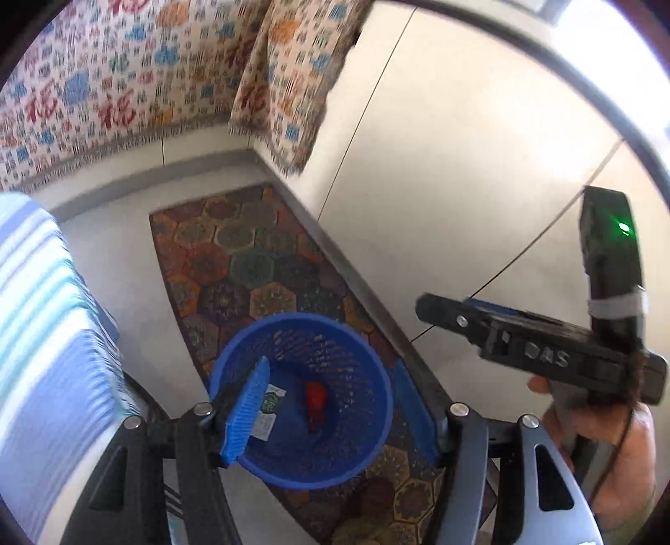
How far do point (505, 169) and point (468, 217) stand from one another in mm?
109

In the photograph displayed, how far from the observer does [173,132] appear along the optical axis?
59.1 cm

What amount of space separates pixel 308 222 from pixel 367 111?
16.87 inches

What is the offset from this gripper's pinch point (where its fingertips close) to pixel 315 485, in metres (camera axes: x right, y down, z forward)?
(-0.017, 0.203, 0.111)

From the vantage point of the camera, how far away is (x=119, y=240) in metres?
0.59

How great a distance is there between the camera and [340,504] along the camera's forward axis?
1.389ft

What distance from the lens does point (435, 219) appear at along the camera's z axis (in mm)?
432

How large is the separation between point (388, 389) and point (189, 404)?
0.42 metres

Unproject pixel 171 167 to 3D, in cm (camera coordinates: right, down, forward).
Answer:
(-57.1, -43.1, 71.4)

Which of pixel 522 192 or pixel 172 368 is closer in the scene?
pixel 522 192

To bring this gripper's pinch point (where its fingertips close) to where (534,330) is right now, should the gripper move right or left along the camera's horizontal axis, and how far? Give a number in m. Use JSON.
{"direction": "right", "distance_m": 0.084}

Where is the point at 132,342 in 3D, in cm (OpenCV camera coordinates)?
(-47.9, 13.1, 47.5)

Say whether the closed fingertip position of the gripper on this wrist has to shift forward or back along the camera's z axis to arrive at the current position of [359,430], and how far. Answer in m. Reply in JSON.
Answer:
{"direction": "forward", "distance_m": 0.247}

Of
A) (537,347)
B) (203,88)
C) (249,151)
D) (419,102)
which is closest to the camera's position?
(537,347)

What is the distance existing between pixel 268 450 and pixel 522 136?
2.310 feet

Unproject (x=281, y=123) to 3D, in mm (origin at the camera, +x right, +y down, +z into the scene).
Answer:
(-134, -450, 590)

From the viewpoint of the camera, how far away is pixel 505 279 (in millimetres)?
357

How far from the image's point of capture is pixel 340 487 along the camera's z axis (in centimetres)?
45.0

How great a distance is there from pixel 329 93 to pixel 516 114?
43.4 centimetres

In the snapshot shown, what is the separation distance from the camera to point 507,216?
31.8 cm

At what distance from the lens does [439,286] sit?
1.570ft

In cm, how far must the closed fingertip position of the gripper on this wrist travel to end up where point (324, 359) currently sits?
33.3

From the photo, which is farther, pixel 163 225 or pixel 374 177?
pixel 163 225

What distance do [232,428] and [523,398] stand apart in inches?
21.70

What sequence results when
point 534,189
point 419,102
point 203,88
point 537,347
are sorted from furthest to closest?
point 203,88 > point 419,102 > point 534,189 > point 537,347

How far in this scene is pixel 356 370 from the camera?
0.40 metres
